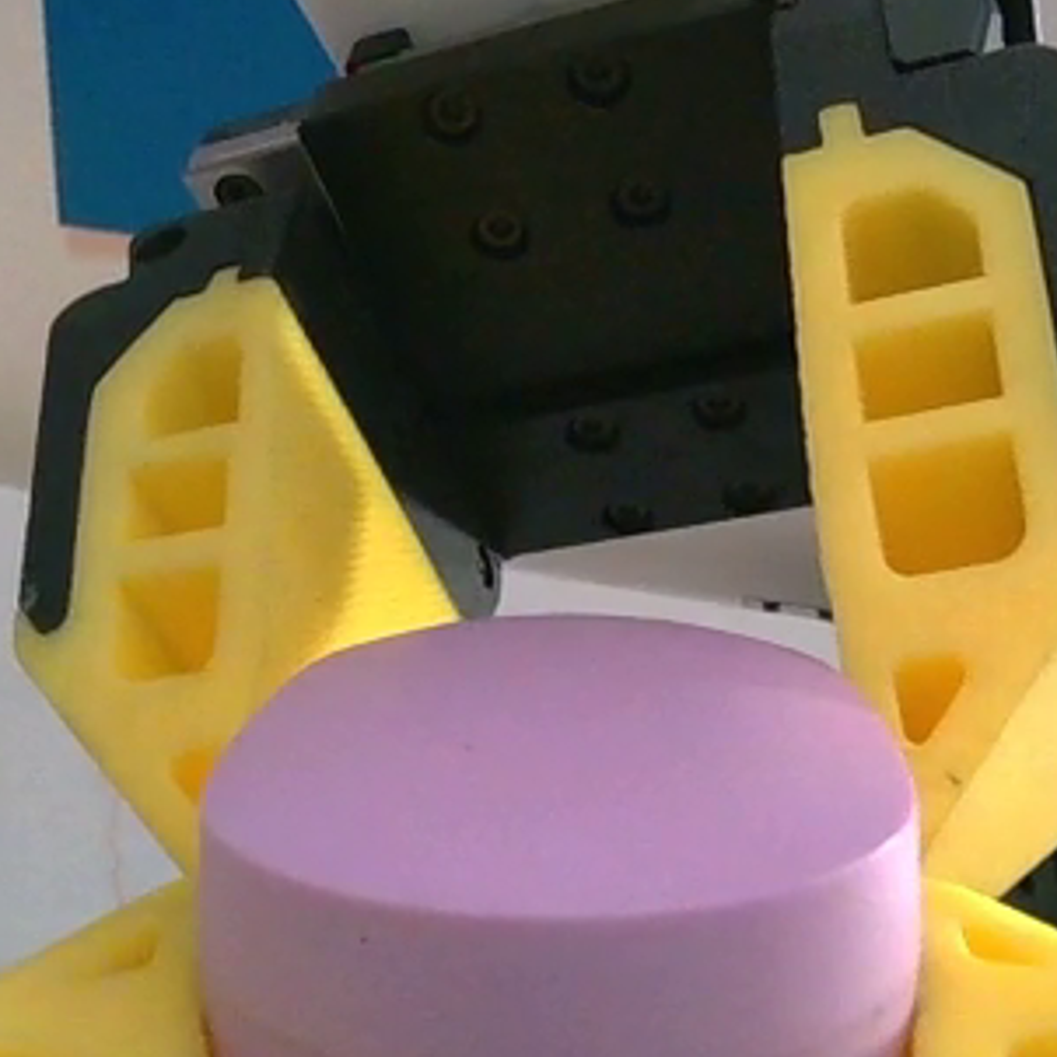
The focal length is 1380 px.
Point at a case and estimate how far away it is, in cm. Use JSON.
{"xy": [551, 971], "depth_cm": 5.8}
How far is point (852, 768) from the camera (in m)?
0.074
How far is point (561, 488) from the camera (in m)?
0.171
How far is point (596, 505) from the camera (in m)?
0.173
